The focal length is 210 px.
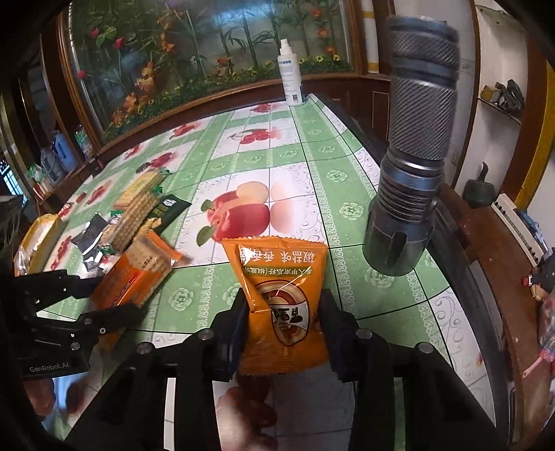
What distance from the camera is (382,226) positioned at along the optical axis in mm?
114

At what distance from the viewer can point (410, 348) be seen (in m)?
0.07

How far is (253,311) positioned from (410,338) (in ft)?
0.32

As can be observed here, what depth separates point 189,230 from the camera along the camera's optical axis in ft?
0.66

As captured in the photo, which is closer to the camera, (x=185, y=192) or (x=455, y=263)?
(x=455, y=263)

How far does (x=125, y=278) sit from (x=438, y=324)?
239 millimetres

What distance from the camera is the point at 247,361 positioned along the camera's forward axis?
0.09 meters

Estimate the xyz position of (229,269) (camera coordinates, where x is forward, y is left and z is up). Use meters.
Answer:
(0.162, 0.042, -0.024)

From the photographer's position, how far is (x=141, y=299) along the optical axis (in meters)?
0.14

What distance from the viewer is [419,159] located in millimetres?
78

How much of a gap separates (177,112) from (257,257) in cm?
129.4

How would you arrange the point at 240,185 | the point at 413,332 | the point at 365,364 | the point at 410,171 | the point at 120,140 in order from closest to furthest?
the point at 365,364, the point at 410,171, the point at 413,332, the point at 240,185, the point at 120,140

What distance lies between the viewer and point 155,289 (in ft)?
0.51

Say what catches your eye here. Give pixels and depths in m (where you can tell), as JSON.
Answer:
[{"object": "small orange snack pouch", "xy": [281, 295], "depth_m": 0.106}, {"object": "yellow tray", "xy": [35, 239]}, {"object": "grey flashlight", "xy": [409, 166], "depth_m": 0.082}, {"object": "white spray bottle", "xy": [291, 72], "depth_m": 0.370}]

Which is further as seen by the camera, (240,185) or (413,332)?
(240,185)

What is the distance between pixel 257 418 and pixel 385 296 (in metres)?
0.11

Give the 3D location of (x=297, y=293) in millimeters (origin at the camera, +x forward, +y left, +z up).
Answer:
(107, -7, -28)

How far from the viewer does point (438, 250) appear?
132mm
